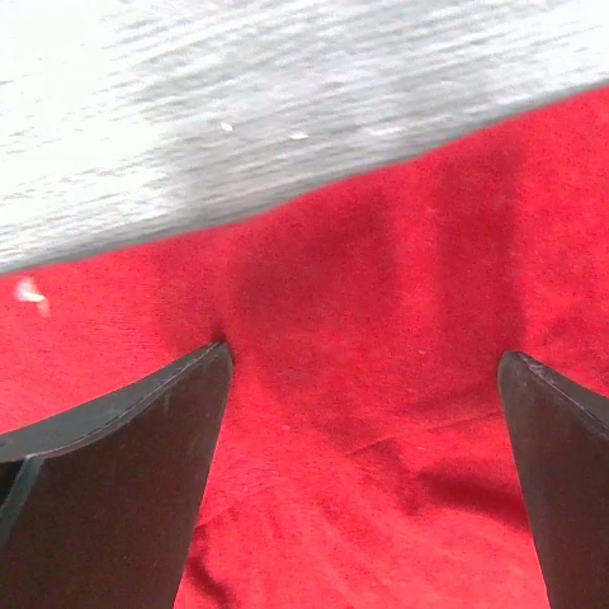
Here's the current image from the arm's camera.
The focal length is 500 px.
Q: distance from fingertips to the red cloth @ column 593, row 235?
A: Roughly 0.076 m.
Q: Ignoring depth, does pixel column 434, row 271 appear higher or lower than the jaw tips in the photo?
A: Higher.
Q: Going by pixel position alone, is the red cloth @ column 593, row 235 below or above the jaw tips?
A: Above.
